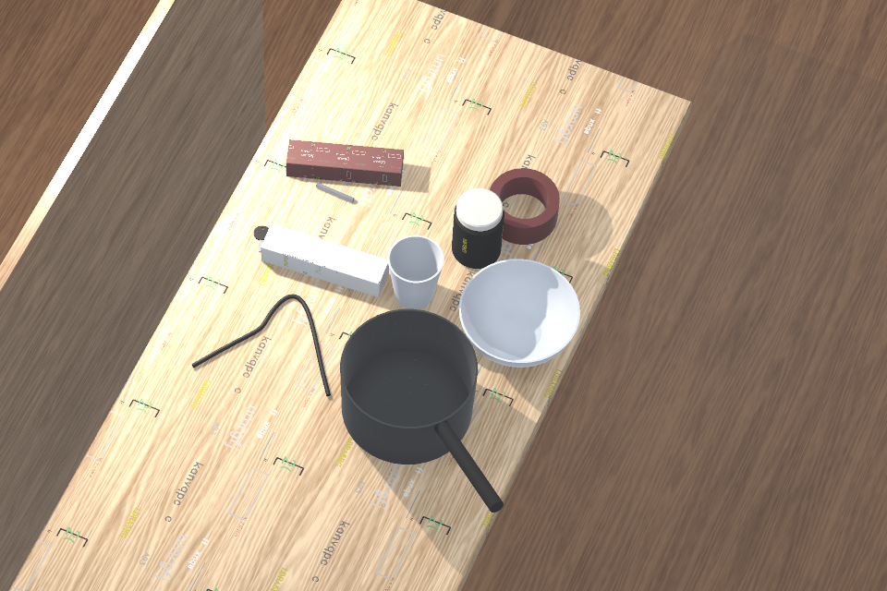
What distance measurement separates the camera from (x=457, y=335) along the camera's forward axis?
180.35 inches

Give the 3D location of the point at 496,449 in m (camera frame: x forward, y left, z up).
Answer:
(4.599, -0.078, -0.226)

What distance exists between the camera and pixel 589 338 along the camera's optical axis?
225.24 inches

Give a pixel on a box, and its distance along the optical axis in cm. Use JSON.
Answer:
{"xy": [324, 260], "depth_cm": 471.0}

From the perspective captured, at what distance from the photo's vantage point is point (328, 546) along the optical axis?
14.788ft

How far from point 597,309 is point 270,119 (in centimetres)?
73.5

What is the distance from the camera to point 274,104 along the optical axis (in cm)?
596.4

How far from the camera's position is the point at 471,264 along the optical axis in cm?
474.3

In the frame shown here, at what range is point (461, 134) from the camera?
4886mm

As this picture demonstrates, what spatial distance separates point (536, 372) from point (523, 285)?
13.9 cm

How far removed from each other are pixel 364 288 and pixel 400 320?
13.5 cm

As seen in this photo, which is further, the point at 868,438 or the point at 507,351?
the point at 868,438

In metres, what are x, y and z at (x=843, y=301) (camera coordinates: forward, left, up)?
(5.781, -0.737, -0.011)

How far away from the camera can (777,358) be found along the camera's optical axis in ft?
18.742

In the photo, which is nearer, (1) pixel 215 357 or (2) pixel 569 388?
(1) pixel 215 357

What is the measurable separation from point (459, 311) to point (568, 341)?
16.8cm

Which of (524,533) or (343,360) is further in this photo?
(524,533)

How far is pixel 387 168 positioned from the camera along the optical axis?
4.802 meters
